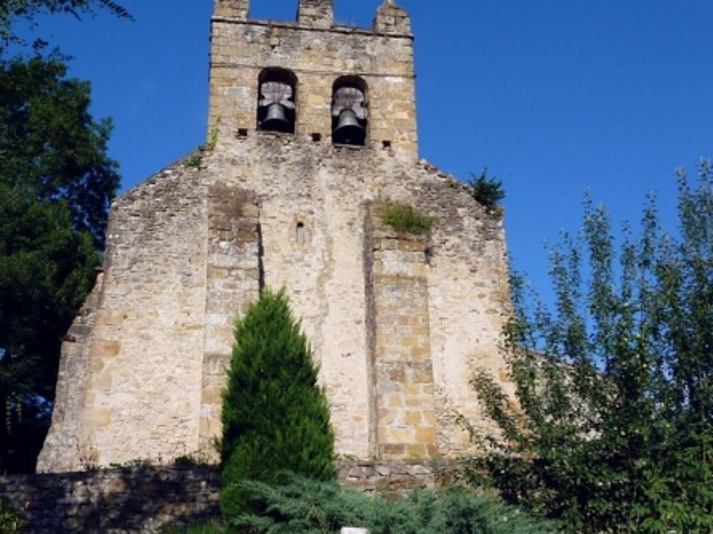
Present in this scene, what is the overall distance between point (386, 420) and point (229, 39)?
825cm

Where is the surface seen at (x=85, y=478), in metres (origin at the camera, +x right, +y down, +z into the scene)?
(-3.57, 2.79, 11.42)

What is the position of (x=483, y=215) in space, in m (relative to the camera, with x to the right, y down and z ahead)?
(2.45, -1.00, 17.10)

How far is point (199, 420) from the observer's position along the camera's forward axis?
45.2 ft

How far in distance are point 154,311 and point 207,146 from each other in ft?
11.3

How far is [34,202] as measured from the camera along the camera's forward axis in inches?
796

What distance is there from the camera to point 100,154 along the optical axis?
23.2m

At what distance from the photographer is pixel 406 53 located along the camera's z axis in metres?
18.1

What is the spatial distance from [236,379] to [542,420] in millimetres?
3999

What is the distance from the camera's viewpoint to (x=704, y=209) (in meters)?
11.3

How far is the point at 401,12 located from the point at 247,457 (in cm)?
1103

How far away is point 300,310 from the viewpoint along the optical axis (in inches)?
618

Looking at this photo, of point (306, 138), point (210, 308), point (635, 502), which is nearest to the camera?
point (635, 502)

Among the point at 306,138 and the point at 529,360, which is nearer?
the point at 529,360

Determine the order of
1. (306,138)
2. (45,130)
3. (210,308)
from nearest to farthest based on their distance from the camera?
(210,308) < (306,138) < (45,130)

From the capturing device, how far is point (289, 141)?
55.3ft

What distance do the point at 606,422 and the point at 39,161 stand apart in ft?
49.6

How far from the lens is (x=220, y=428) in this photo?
13.3m

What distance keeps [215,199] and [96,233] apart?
932cm

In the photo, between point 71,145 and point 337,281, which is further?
point 71,145

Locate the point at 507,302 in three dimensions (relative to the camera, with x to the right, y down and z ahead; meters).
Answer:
(2.77, 0.65, 16.29)

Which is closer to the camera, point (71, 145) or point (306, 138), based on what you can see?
point (306, 138)

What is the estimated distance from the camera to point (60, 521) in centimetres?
1104
